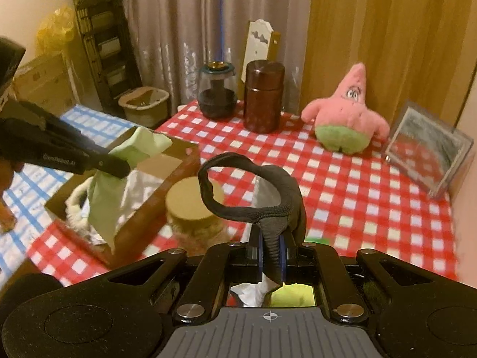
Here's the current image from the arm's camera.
Out of the brown canister seen at [265, 76] and the dark jar seen at [216, 90], which has the greater longest dimension?
A: the brown canister
B: the dark jar
A
Depth reading at the pink starfish plush seen at [346, 126]?
A: 68.2 centimeters
B: 143.0 centimeters
A
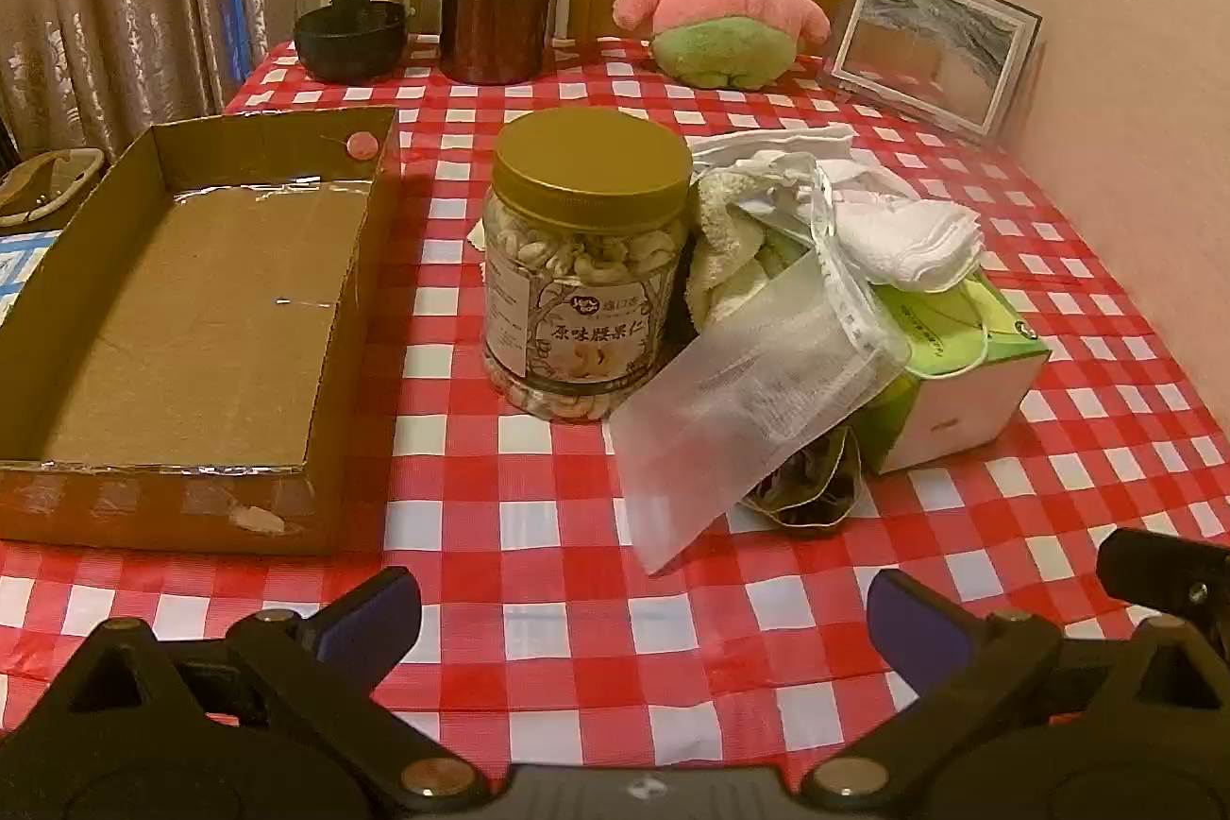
Depth reading at the cardboard box seen at [162, 391]?
A: 19.8 centimeters
B: 34.3 centimeters
C: 102.6 centimeters
D: 59.3 centimeters
B
